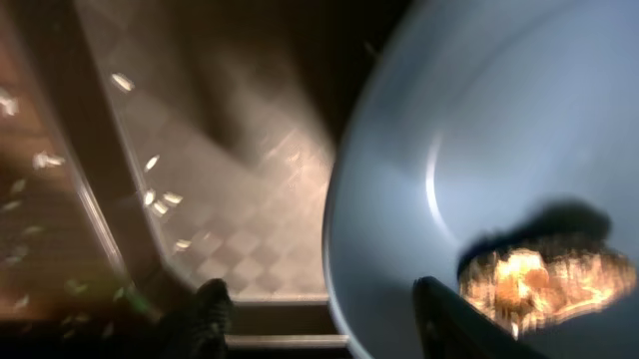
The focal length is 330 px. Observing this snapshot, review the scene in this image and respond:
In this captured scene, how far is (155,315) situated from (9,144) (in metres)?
0.092

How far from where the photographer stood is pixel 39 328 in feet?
0.583

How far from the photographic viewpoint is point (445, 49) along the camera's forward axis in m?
0.099

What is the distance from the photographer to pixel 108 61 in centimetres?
10.6

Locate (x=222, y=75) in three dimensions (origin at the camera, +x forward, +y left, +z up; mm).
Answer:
(109, 34, 35)

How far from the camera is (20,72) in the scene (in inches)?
4.29

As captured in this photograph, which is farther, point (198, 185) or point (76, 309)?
point (76, 309)

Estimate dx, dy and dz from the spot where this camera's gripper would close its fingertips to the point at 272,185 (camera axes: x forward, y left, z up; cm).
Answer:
(3.5, 1.9, 3.1)

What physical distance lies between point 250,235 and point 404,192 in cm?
6.9

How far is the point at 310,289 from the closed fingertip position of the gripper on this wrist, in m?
0.069

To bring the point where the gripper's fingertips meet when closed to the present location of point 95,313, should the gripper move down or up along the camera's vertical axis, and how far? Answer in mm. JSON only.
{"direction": "down", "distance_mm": 38}

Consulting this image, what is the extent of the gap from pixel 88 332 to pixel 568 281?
0.778 feet

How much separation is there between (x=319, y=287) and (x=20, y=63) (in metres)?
0.145

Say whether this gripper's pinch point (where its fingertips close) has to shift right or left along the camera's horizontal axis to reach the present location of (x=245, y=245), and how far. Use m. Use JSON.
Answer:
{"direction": "left", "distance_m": 0.034}

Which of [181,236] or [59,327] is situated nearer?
[181,236]

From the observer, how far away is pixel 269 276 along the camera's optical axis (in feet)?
0.512

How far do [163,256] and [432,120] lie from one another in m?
0.131

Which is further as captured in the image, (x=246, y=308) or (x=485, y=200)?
(x=246, y=308)

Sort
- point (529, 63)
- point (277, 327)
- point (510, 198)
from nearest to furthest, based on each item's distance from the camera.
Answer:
1. point (529, 63)
2. point (510, 198)
3. point (277, 327)

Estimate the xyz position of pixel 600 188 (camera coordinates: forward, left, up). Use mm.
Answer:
(128, -111, -4)

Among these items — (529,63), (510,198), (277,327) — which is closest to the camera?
(529,63)

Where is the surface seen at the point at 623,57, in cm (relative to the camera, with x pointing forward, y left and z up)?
(10.3, -9.7, 3.9)

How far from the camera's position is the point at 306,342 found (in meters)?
0.159

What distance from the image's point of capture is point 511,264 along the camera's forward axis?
5.11 inches

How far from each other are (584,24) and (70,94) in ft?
0.555

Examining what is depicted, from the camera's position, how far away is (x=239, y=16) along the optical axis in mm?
100

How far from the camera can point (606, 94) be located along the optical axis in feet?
0.357
